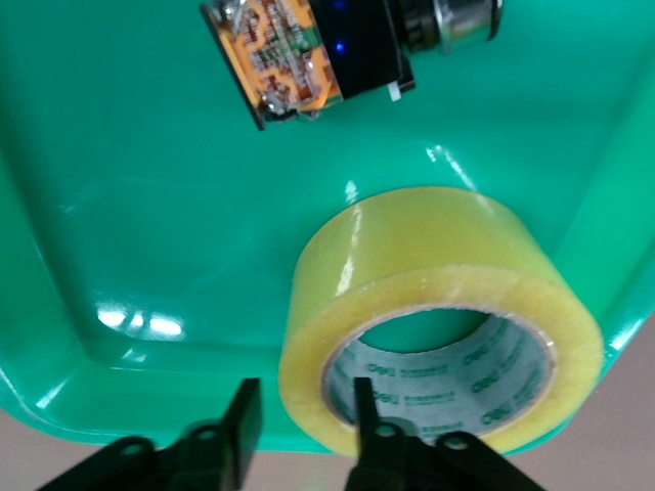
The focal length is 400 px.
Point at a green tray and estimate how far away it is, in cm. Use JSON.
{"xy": [158, 219], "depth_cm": 15.4}
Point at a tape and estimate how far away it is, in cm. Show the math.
Pixel: (415, 253)
Opposite edges: (287, 323), (590, 317)
Apparent span = sqrt((590 - 287)^2 + (323 - 317)^2) = 303 px
True span: about 9.7 cm
Depth = focal length * true span / apparent span = 400 * 9.7 / 303 = 12.8 cm
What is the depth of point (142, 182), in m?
0.145
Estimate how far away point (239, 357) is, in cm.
20.2
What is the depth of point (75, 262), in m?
0.166
